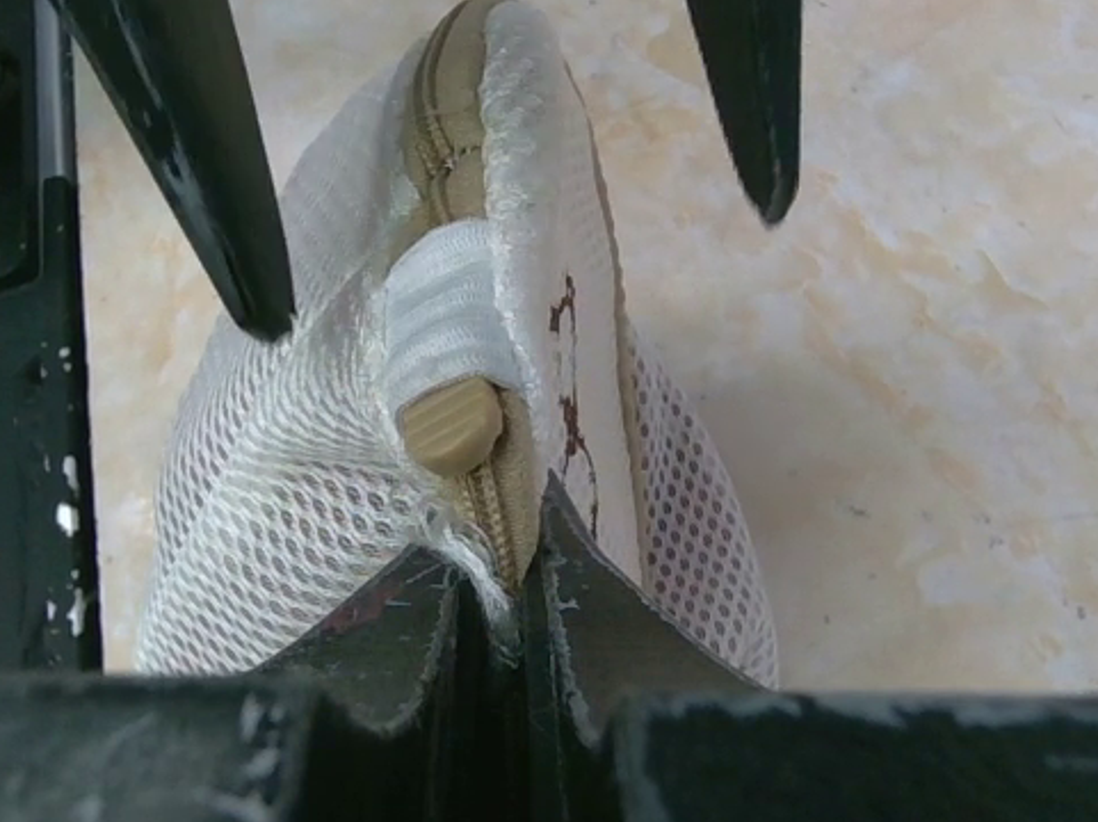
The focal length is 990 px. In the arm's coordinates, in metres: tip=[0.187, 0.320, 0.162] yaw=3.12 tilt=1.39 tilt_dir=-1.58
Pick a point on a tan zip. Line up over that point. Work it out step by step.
Tan zip: at (466, 421)
Spot straight below the gripper: (510, 490)
Gap right in the picture ~ 0.002 m
Gap up in the picture ~ -0.014 m (measured parallel to the ground, though from here the point appears above the landing spot)
Picture right, in the arm's axes = (cos(yaw), sin(yaw)) = (cos(3.12), sin(3.12)) = (-1.000, 0.022)
Picture up, in the arm's axes = (-sin(yaw), cos(yaw)) = (-0.022, -1.000)
Move = gap right * picture right + gap up * picture up = 0.002 * (-1.000, 0.022) + (-0.014) * (-0.022, -1.000) = (-0.002, 0.014) m
New position = tip + move = (0.187, 0.320) + (-0.002, 0.014) = (0.185, 0.334) m
Length of the move = sqrt((-0.002)**2 + 0.014**2) = 0.014 m
Already lined up (within 0.02 m)? 0.014 < 0.02, so yes
